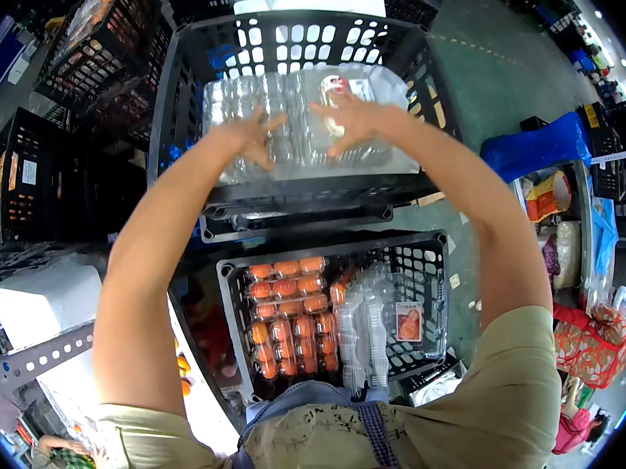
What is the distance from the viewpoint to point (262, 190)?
0.28 meters

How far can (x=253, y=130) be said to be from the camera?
11.90 inches

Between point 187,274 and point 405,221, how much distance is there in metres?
1.28

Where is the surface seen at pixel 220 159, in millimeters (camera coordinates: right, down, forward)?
(-101, -82, 240)

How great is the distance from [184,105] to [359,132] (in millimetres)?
306

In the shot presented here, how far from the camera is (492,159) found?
3.893 feet

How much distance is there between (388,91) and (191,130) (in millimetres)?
411

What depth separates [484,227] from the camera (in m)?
0.20

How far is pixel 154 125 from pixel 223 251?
1023 millimetres

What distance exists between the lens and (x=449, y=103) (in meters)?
0.31

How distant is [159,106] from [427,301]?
2.268ft

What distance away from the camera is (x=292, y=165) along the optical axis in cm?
43.7

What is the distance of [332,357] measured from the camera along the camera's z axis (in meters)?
0.50

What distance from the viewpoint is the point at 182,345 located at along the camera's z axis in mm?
425

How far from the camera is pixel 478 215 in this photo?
0.672 feet

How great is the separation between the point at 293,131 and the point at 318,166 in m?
0.08

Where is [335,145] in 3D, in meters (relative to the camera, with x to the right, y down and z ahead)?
(0.039, -0.152, 0.395)

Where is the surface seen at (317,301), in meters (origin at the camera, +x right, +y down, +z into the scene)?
(0.010, 0.141, 0.496)
